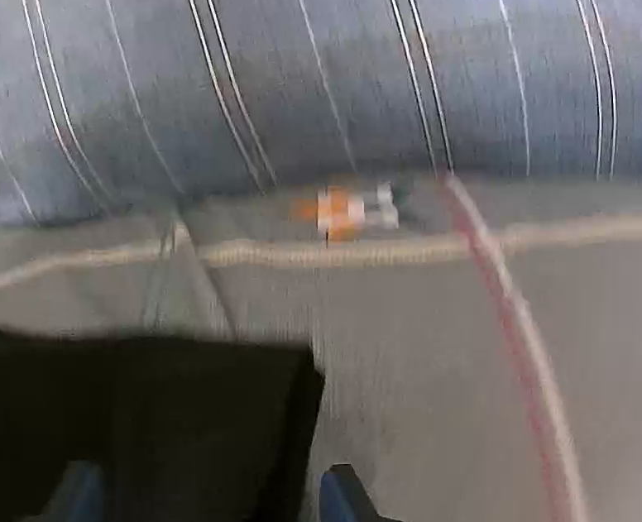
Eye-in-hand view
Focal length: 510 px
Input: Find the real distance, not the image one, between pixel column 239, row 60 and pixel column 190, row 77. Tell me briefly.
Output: About 4.4 cm apart.
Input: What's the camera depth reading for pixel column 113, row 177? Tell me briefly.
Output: Approximately 44.6 cm.
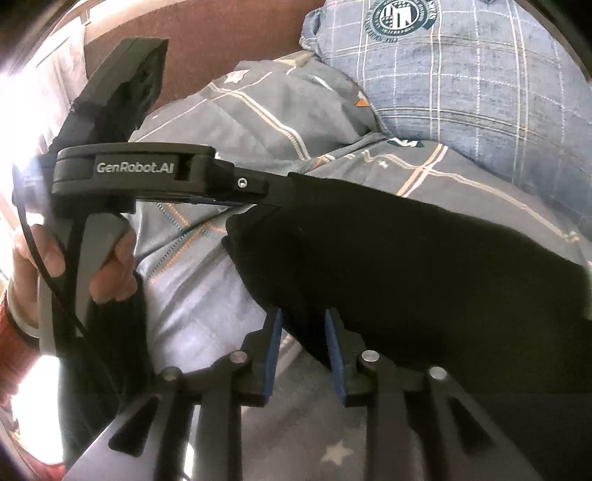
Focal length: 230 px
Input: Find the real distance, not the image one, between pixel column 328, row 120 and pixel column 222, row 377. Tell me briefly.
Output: About 38.7 cm apart.
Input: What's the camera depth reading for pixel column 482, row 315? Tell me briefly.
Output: Approximately 9.4 cm.
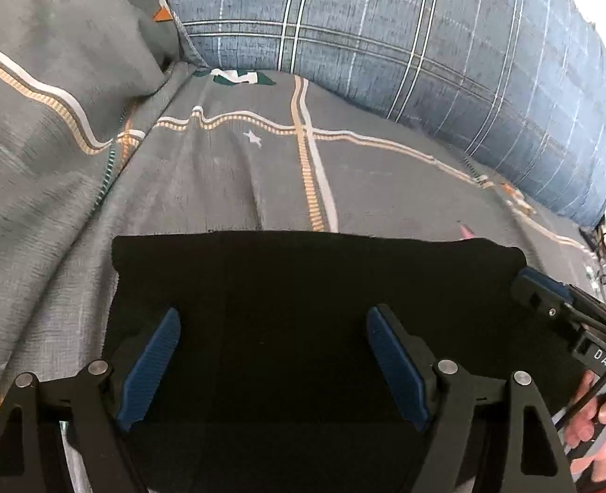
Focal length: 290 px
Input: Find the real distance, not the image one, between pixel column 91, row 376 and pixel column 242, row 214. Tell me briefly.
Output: About 12.3 cm apart.
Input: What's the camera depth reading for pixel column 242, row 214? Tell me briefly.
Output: Approximately 16.6 cm.
